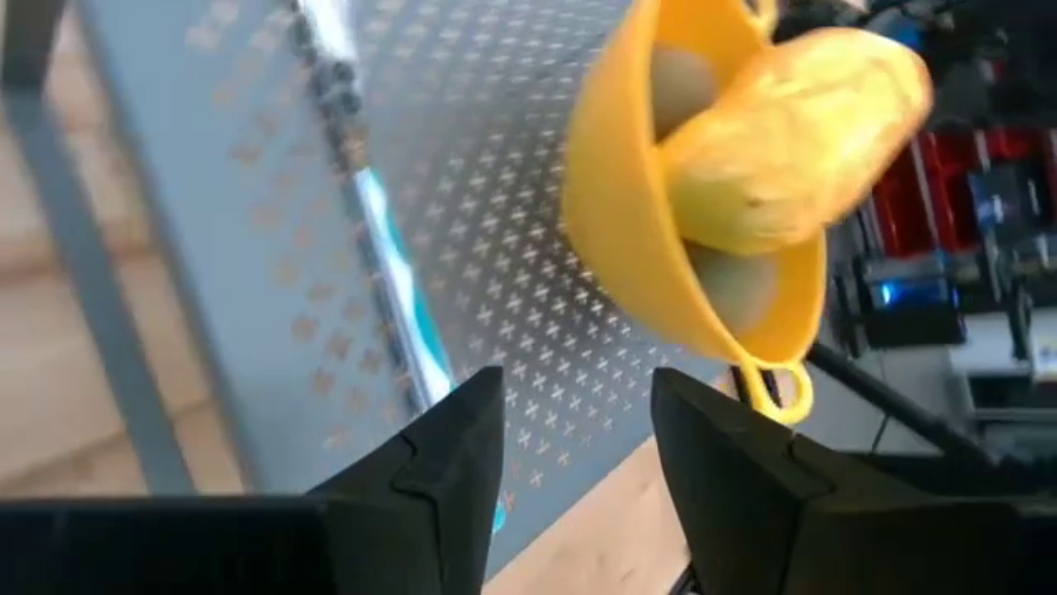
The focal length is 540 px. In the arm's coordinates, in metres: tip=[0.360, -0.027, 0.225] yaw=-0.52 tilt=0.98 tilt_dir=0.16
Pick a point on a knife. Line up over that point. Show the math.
Knife: at (387, 250)
Spot straight below the gripper: (376, 401)
Gap right in the image ~ -0.001 m
Gap up in the image ~ 0.046 m
Image right, in the arm's axes = (cos(yaw), sin(yaw)) = (cos(-0.52), sin(-0.52)) = (0.868, -0.497)
Image up, in the arm's axes = (-sin(yaw), cos(yaw)) = (0.497, 0.868)
Move = gap right * image right + gap up * image up = -0.001 * (0.868, -0.497) + 0.046 * (0.497, 0.868) = (0.022, 0.040) m
New position = tip + move = (0.360, -0.027) + (0.022, 0.040) = (0.382, 0.013) m
Length of the move = sqrt(0.022**2 + 0.040**2) = 0.046 m
Already lined up (within 0.02 m)? 0.046 >= 0.02, so no
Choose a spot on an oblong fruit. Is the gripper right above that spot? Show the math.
Oblong fruit: at (793, 134)
Spot straight below the gripper: (376, 401)
Gap right in the image ~ 0.057 m
Gap up in the image ~ 0.071 m
Image right, in the arm's axes = (cos(yaw), sin(yaw)) = (cos(-0.52), sin(-0.52)) = (0.868, -0.497)
Image up, in the arm's axes = (-sin(yaw), cos(yaw)) = (0.497, 0.868)
Move = gap right * image right + gap up * image up = 0.057 * (0.868, -0.497) + 0.071 * (0.497, 0.868) = (0.085, 0.033) m
New position = tip + move = (0.360, -0.027) + (0.085, 0.033) = (0.445, 0.006) m
Length of the move = sqrt(0.085**2 + 0.033**2) = 0.091 m
Lined up (within 0.02 m)? 0.091 >= 0.02, so no
